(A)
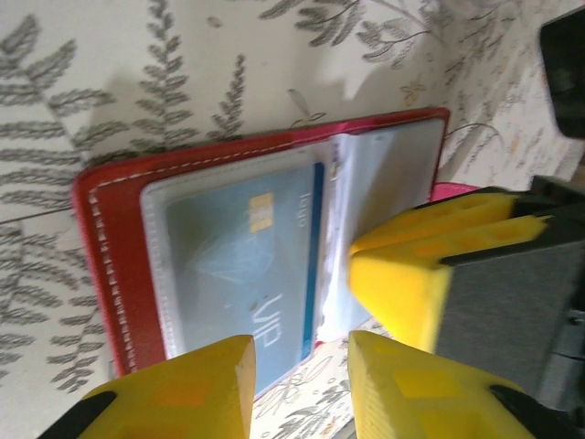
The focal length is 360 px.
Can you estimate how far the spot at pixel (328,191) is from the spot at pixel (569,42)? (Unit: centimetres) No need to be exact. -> 9
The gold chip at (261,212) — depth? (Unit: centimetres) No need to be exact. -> 10
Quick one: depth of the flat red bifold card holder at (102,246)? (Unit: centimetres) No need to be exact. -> 8
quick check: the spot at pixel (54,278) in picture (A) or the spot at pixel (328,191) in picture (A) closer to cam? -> spot at pixel (54,278) in picture (A)
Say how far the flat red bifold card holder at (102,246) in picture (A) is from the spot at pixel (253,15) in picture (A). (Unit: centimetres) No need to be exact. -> 6
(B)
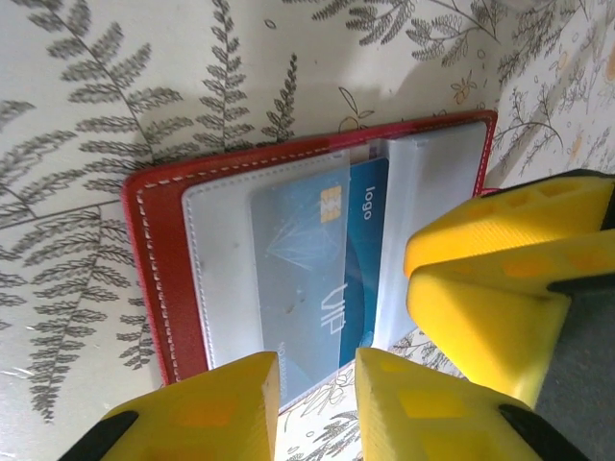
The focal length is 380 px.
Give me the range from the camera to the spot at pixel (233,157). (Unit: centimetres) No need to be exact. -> 9
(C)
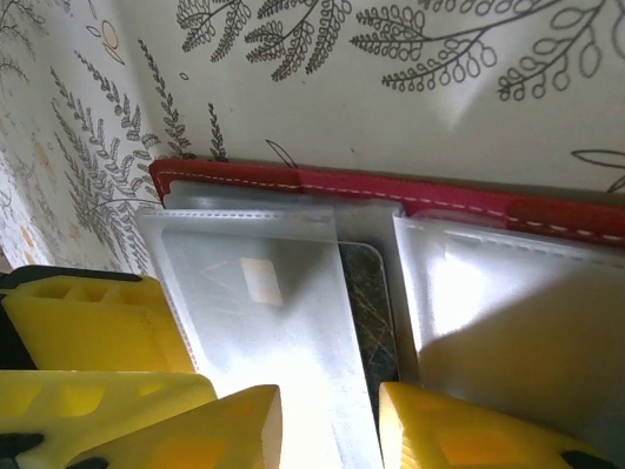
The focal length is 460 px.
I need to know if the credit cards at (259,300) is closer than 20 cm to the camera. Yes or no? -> Yes.
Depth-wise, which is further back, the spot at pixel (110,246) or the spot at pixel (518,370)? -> spot at pixel (110,246)
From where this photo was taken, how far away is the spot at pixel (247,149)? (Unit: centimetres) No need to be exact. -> 10
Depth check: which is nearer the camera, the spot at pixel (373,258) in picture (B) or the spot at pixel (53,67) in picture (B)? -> spot at pixel (53,67) in picture (B)
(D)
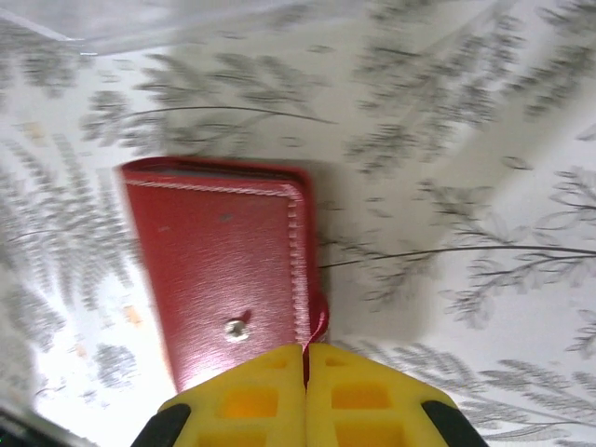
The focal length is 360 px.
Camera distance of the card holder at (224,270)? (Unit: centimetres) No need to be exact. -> 10
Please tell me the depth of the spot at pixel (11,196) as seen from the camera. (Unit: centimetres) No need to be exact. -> 20
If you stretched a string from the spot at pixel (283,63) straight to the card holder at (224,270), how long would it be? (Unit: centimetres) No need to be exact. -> 6
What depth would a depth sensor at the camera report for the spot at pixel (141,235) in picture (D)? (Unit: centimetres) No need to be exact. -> 11
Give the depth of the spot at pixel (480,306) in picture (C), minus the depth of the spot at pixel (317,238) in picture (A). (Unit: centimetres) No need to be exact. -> -6
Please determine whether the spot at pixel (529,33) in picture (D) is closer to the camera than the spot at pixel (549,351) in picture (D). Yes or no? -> Yes.
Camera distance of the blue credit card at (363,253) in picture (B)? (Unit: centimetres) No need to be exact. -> 14
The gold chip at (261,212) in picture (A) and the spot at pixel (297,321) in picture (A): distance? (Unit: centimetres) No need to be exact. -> 5
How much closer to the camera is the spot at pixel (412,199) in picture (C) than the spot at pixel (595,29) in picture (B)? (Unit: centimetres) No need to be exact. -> 14
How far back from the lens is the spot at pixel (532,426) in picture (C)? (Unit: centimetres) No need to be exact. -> 7
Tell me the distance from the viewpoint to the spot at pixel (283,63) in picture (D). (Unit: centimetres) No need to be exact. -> 10
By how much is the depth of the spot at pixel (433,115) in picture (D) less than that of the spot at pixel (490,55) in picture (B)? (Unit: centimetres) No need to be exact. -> 6
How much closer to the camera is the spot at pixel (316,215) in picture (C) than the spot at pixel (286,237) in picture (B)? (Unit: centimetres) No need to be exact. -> 3
